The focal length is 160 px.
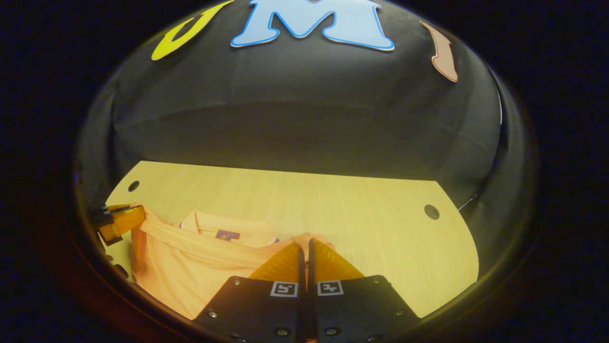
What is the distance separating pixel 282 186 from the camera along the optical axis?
325mm

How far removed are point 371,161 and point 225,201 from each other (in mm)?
353

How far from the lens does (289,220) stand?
0.25 metres

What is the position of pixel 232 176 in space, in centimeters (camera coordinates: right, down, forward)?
(-17.5, 0.2, 33.8)

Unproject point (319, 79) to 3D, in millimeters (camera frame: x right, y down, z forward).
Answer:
(26, -212, 241)

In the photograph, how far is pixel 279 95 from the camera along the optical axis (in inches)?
10.31

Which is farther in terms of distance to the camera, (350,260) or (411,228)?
(411,228)

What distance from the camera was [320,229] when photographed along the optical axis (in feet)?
0.80

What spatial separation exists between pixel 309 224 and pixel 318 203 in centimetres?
5.7

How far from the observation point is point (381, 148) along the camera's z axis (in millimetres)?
335

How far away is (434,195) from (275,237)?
0.45 meters

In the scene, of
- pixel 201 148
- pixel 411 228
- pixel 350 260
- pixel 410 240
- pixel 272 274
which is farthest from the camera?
pixel 201 148

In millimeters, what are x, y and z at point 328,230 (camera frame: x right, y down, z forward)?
(39, 106, 241)

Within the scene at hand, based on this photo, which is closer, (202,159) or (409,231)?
(409,231)

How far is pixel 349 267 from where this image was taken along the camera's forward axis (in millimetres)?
88

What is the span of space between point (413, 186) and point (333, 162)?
0.26 metres

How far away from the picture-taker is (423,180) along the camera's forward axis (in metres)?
0.40

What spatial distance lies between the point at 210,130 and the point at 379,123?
39.6 centimetres

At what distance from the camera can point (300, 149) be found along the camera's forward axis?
0.34 metres

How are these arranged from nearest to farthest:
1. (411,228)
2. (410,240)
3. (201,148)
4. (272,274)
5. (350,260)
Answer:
(272,274) < (350,260) < (410,240) < (411,228) < (201,148)

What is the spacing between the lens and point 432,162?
0.36 metres

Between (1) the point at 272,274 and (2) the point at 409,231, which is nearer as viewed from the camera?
(1) the point at 272,274

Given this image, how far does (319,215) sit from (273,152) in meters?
0.19
